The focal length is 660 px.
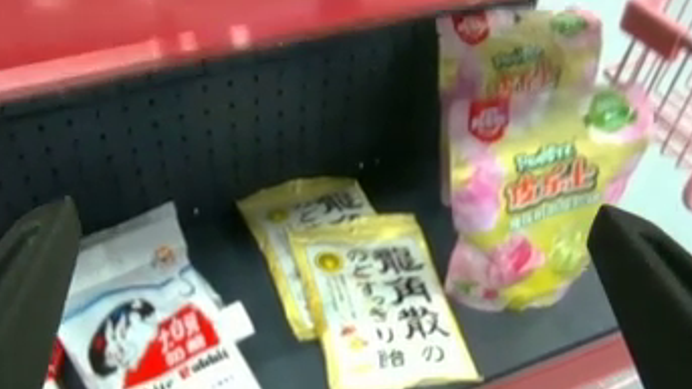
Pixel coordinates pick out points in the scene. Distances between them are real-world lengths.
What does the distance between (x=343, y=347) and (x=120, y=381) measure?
18.4 centimetres

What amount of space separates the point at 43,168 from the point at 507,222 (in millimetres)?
403

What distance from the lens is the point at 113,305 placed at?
20.91 inches

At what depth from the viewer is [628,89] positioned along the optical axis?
0.57 metres

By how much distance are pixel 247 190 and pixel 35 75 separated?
19.45 inches

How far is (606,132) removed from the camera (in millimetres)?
558

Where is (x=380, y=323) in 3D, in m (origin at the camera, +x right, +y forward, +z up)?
(0.028, 0.570, -0.112)

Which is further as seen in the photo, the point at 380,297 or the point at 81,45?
the point at 380,297

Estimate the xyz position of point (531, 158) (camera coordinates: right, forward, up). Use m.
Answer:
(0.146, 0.551, 0.027)

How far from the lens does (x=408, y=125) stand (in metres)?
0.74

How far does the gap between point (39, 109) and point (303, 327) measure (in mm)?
289

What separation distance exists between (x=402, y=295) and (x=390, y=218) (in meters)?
0.10

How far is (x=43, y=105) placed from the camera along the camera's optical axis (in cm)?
53.1

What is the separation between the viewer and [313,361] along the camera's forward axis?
1.845 feet

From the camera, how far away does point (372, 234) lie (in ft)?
2.13

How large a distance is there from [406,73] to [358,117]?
0.214 ft

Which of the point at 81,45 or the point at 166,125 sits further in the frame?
the point at 166,125

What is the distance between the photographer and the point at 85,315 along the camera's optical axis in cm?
52.2

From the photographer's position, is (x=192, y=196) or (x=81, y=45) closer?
(x=81, y=45)

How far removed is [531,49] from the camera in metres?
0.67

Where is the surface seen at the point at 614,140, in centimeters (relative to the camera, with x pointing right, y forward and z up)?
(21.4, 56.0, 4.2)
